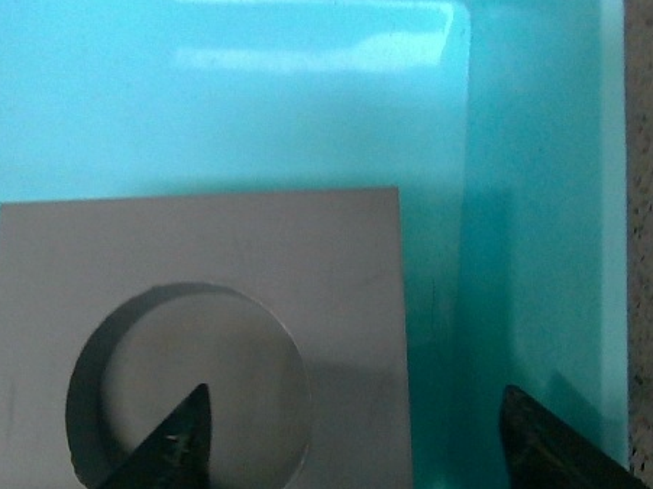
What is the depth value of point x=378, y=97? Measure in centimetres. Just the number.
21.6
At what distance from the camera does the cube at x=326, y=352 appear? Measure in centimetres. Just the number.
11.5
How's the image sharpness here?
Soft and a bit grainy
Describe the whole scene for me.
A grey block with a round recess in its face sits in a light blue plastic bin, partly cut off by the left and bottom of the frame. Two dark gripper fingers poke in from the bottom edge, one over the block and one over the bin's right side. A strip of speckled surface shows outside the bin on the right.
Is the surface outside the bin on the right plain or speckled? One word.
Speckled
